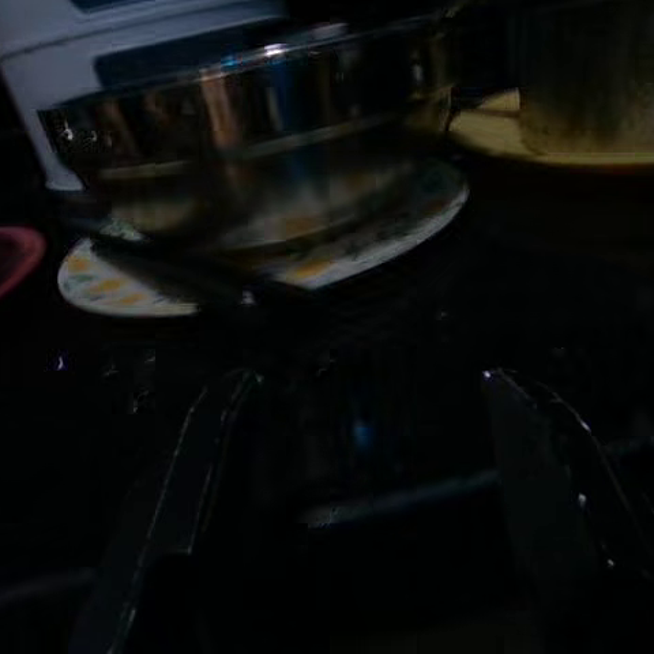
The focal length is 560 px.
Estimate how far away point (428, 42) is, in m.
0.205
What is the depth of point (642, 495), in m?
0.069
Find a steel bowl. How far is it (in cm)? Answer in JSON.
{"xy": [277, 143], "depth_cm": 19.1}
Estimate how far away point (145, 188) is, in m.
0.202
